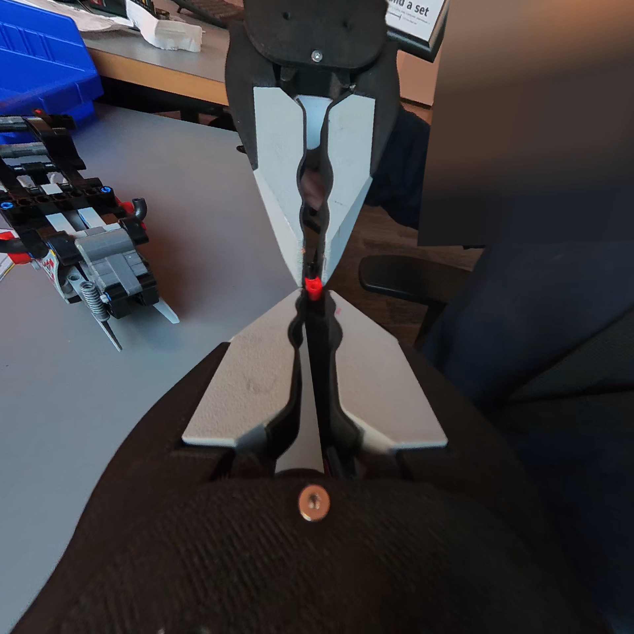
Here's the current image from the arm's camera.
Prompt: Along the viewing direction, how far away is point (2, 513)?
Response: 12.7 centimetres

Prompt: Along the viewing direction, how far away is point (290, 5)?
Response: 13.2 centimetres

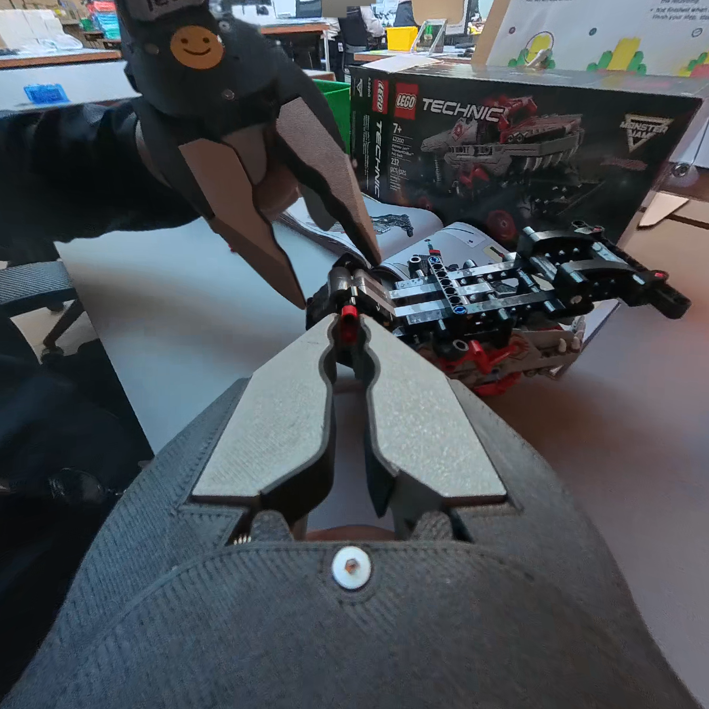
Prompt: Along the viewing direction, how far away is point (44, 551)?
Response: 17.9 centimetres

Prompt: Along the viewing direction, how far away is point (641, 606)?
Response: 14.5 centimetres

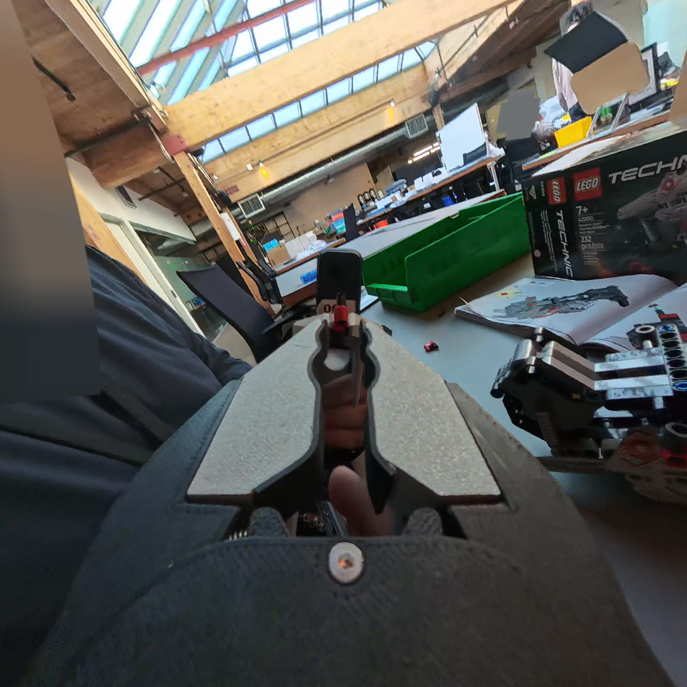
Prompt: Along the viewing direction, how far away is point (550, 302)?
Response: 36.9 centimetres

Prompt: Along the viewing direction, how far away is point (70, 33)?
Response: 287.7 centimetres

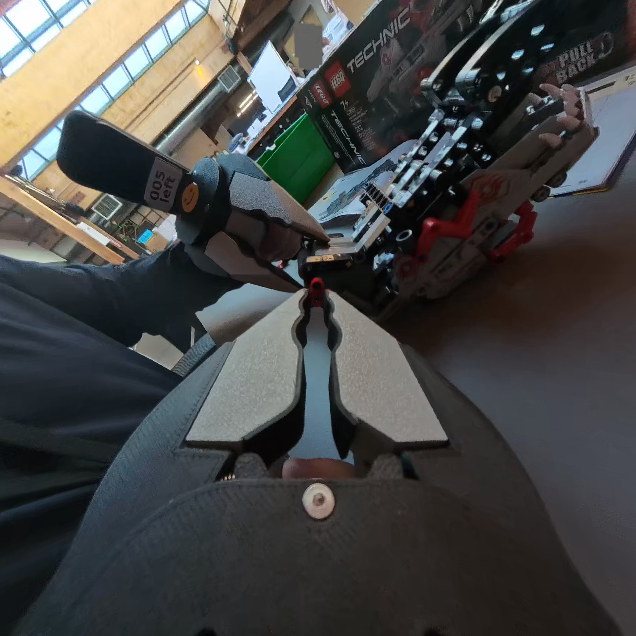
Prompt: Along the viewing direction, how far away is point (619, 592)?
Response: 7.7 centimetres

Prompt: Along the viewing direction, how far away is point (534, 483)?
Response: 10.1 centimetres

